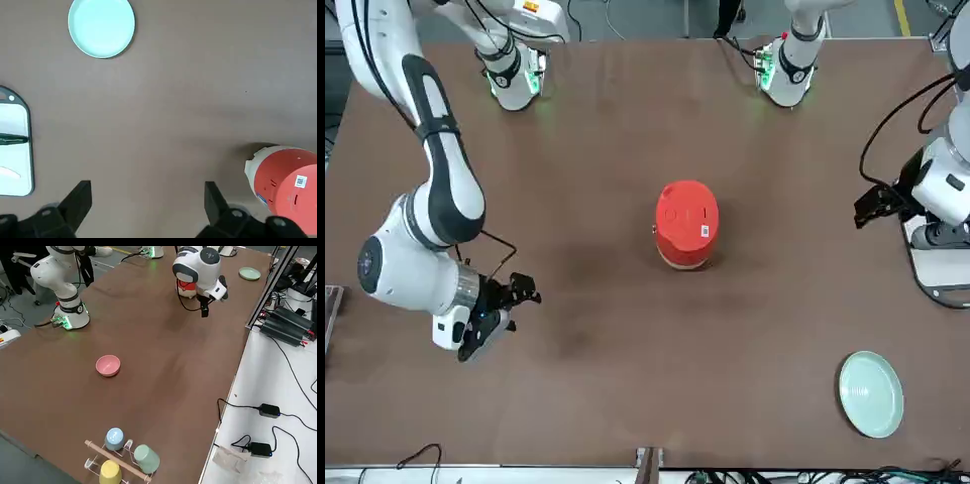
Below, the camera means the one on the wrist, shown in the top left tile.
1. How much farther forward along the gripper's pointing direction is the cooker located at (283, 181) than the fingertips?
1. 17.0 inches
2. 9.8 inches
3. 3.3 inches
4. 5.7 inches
2. 9.8 inches
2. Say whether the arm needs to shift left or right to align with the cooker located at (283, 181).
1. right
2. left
1. right
